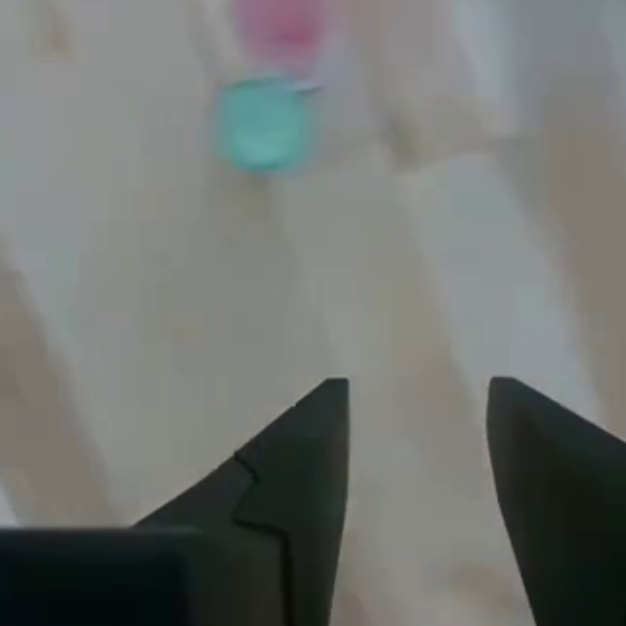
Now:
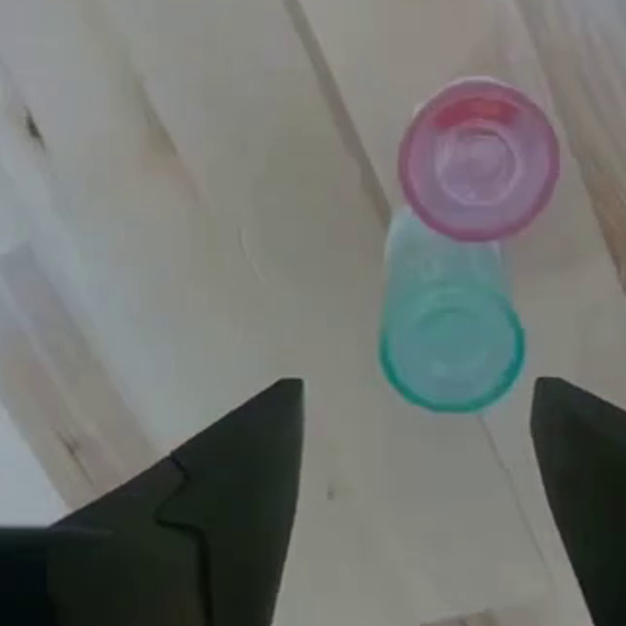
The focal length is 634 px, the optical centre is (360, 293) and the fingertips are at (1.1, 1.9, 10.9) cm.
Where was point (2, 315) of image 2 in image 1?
out of view
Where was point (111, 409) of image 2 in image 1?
out of view
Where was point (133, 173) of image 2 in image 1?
[32, 55]
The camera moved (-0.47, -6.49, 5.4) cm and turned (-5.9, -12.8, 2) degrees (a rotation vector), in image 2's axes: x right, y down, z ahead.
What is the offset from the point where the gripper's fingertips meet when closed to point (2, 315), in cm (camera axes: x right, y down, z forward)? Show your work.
Same point in image 1: out of view, so can't triangulate
Depth ≈ 18.1 cm
Right of the camera = (x - centre x) × depth / focal length = (2 - 360) × 18.1 / 634 = -10.2 cm
Down from the camera = (y - centre y) × depth / focal length = (315 - 293) × 18.1 / 634 = 0.6 cm
Offset = (right, down, depth) - fingertips = (-10.2, 0.6, 18.1) - (1.1, 1.9, 10.9) = (-11.3, -1.3, 7.2) cm
Would closing now pinch that exact spot? no
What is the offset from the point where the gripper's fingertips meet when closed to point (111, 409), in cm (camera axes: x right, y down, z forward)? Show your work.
Same point in image 1: out of view, so can't triangulate
Depth ≈ 18.5 cm
Right of the camera = (x - centre x) × depth / focal length = (111 - 360) × 18.5 / 634 = -7.3 cm
Down from the camera = (y - centre y) × depth / focal length = (409 - 293) × 18.5 / 634 = 3.4 cm
Offset = (right, down, depth) - fingertips = (-7.3, 3.4, 18.5) - (1.1, 1.9, 10.9) = (-8.4, 1.5, 7.6) cm
Would closing now pinch that exact spot? no
